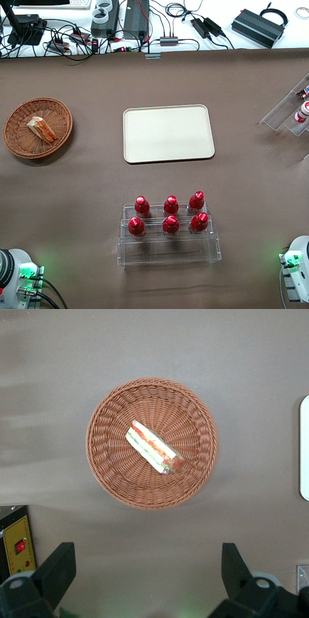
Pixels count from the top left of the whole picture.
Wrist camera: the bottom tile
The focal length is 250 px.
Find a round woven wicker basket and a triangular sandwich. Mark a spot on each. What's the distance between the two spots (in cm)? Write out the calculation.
Round woven wicker basket: pixel (109, 410), depth ≈ 56.0 cm
Triangular sandwich: pixel (155, 448), depth ≈ 50.9 cm
Offset in the image plane ≈ 13.8 cm
Depth offset = 56.0 − 50.9 = 5.1 cm
Straight-line distance = √(offset in the image plane² + depth offset²) = √(13.8² + 5.1²) = 14.7 cm
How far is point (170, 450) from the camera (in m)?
0.493
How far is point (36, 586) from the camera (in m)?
0.112
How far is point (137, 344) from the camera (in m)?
0.569
